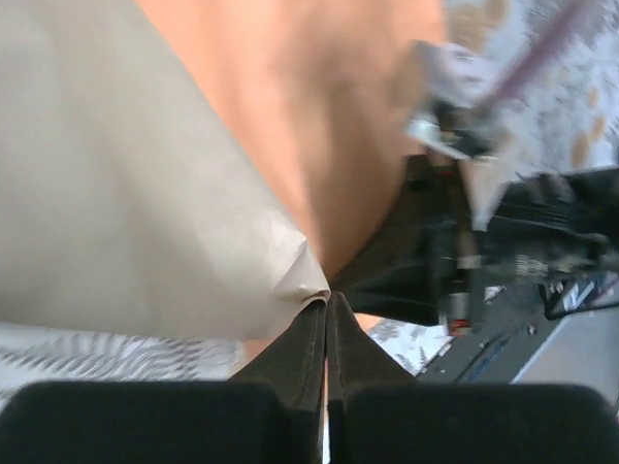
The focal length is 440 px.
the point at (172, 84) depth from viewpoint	216 millimetres
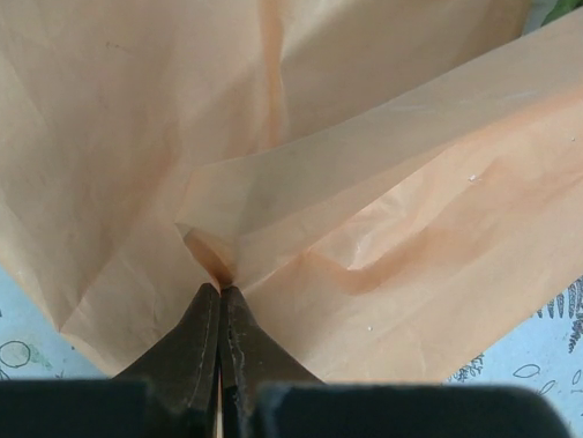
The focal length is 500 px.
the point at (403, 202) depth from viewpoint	159 millimetres
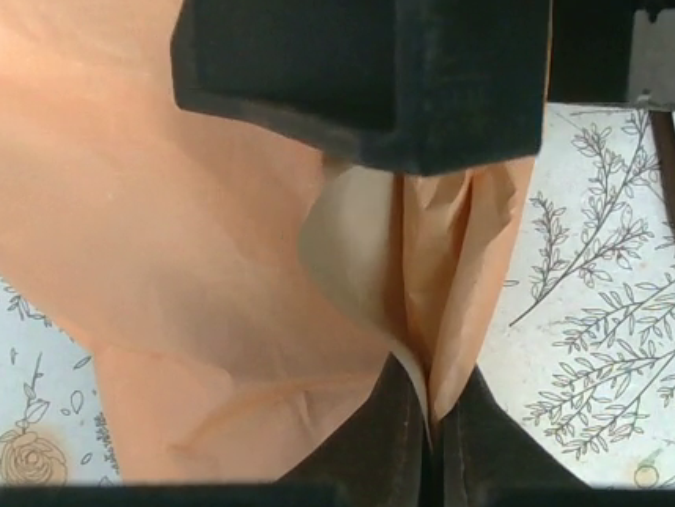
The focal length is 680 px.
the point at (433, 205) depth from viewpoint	126 millimetres
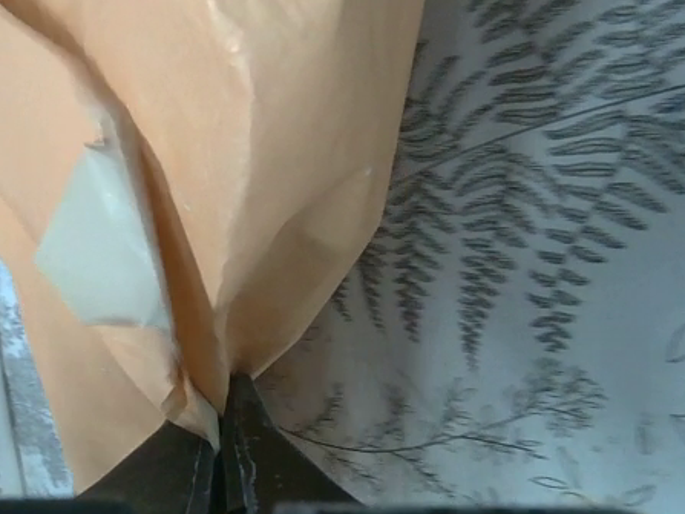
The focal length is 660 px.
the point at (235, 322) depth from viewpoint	125 millimetres
